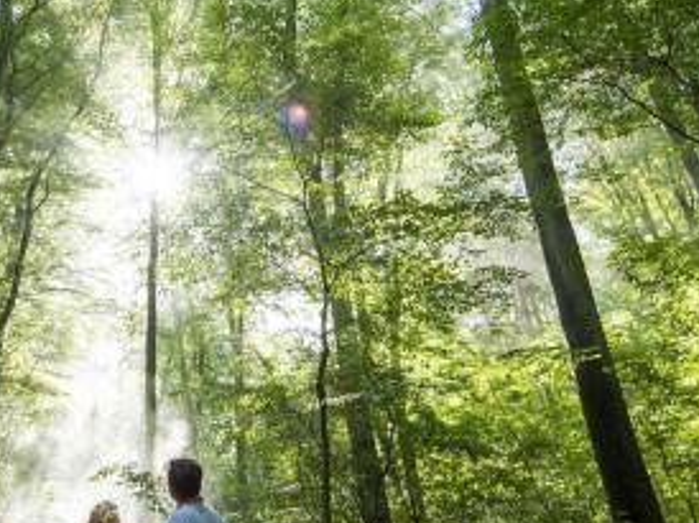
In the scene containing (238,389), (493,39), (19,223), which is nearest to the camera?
(493,39)

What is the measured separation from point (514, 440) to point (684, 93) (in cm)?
473

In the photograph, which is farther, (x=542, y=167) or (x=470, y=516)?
(x=470, y=516)

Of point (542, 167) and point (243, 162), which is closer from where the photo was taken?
point (542, 167)

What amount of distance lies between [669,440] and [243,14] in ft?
24.6

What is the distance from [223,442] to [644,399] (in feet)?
17.7

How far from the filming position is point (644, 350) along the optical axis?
8708 mm

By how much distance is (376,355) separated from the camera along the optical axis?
29.1 ft

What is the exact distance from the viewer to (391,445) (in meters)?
8.92

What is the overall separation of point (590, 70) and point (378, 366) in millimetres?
3927

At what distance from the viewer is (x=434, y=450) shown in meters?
8.97

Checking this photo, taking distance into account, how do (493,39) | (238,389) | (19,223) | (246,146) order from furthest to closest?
(19,223) → (246,146) → (238,389) → (493,39)

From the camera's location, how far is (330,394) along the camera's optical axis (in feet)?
27.9

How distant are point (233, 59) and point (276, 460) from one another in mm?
5496

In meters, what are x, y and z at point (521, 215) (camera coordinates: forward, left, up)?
(8.30, -1.79, 0.58)

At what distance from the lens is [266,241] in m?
8.89

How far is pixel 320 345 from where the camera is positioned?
339 inches

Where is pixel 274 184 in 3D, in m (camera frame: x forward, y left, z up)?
(10.67, 1.20, 1.20)

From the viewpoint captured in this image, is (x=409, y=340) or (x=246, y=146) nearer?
(x=409, y=340)

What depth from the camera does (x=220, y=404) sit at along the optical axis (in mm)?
9002

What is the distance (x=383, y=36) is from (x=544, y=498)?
5.84 meters

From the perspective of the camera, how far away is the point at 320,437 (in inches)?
336

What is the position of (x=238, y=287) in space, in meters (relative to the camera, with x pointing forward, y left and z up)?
(9.13, 1.48, -0.28)
